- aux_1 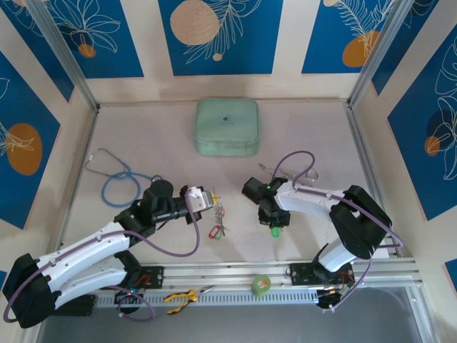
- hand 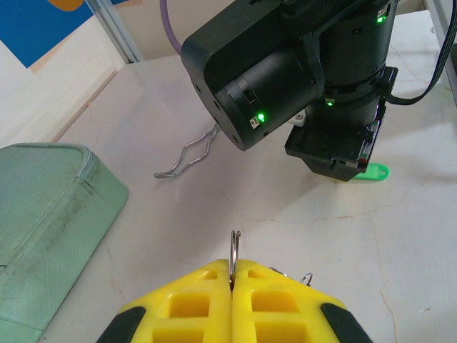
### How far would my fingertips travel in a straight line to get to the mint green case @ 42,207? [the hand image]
Approx. 30.8 centimetres

